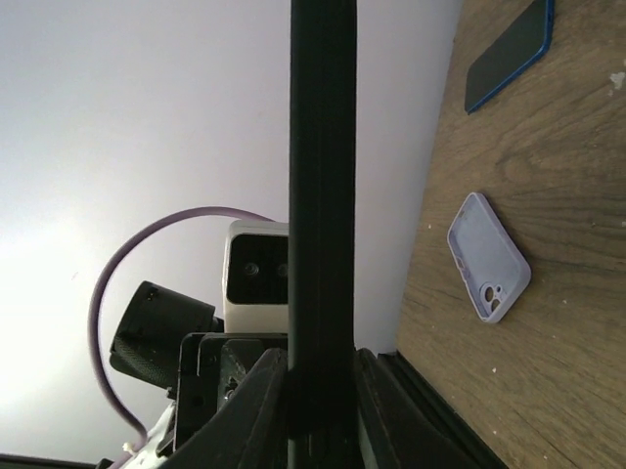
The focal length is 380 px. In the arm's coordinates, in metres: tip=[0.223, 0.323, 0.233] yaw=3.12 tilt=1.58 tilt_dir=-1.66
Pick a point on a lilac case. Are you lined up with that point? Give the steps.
Lilac case: pixel (494, 269)
Spot straight below the gripper: right of the image
Gap right in the image ~ -0.066 m
Gap up in the image ~ 0.279 m
Image right, in the arm's axes = (cos(yaw), sin(yaw)) = (cos(3.12), sin(3.12)) = (-1.000, 0.022)
Image up, in the arm's axes = (-sin(yaw), cos(yaw)) = (-0.022, -1.000)
Move = gap right * image right + gap up * image up = -0.066 * (-1.000, 0.022) + 0.279 * (-0.022, -1.000) = (0.060, -0.280) m
Goal = tip + move = (0.223, 0.323) + (0.060, -0.280) = (0.283, 0.043) m
Distance to move = sqrt(0.060**2 + (-0.280)**2) = 0.286 m
Lined up (within 0.02 m)? 0.286 >= 0.02, so no
